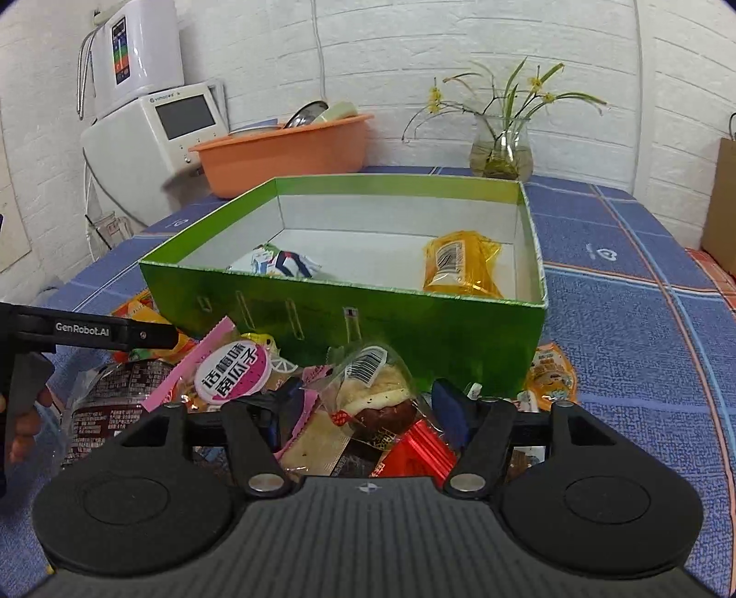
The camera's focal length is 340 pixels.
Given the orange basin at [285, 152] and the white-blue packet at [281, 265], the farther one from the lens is the orange basin.
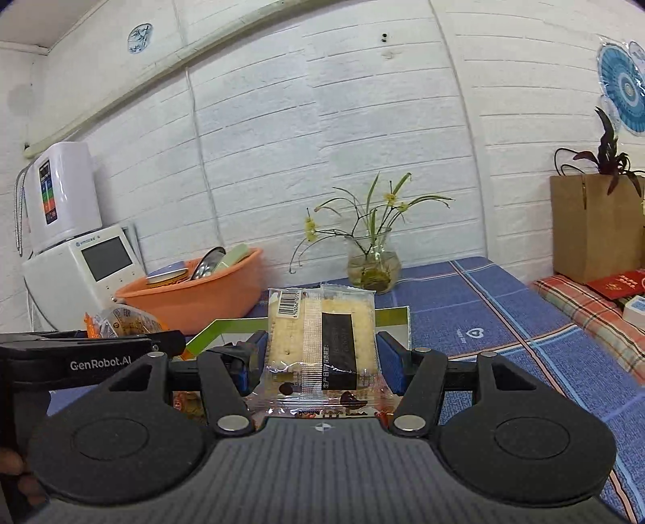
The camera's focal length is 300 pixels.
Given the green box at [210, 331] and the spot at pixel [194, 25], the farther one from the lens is the spot at pixel [194, 25].
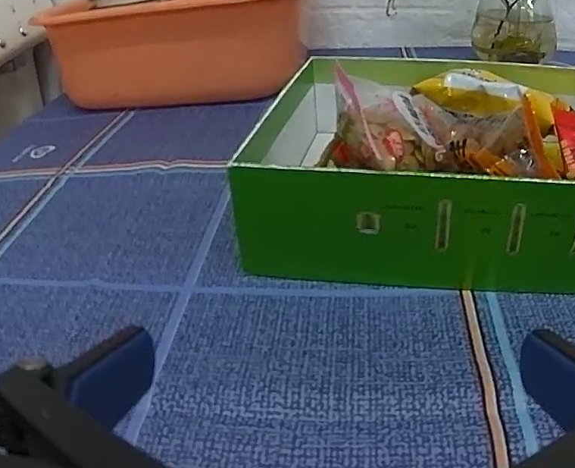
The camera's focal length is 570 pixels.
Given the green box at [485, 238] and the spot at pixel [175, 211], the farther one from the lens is the spot at pixel [175, 211].
